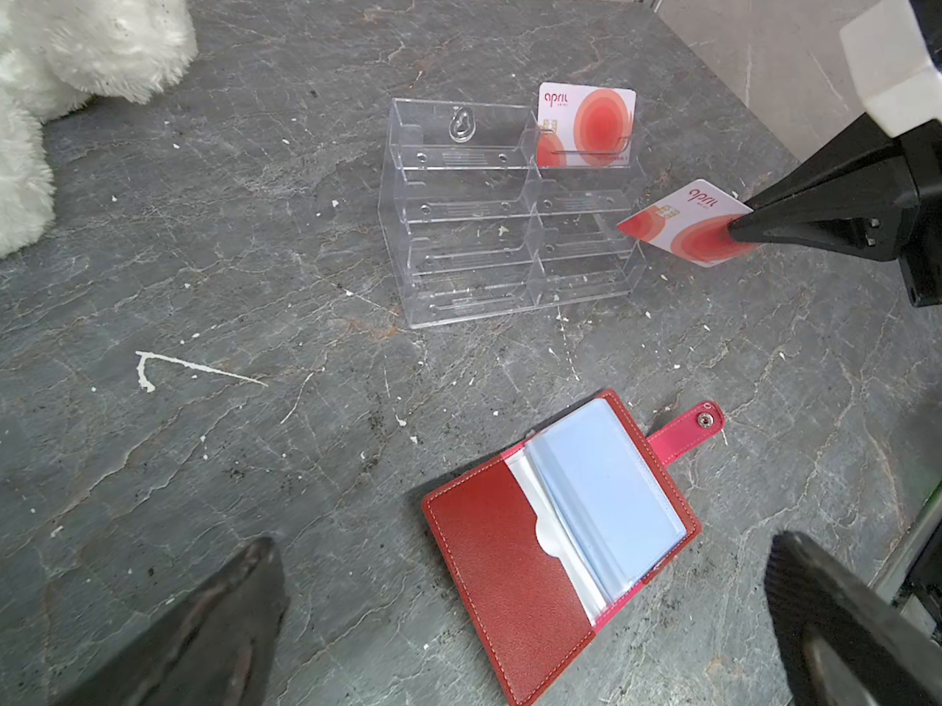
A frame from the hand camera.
[request] Relative to the gripper, where exactly is the card: left/right, above/below, ahead/behind?
[reply] 7.5 cm right, 0.4 cm up and 18.1 cm forward to reach the card.
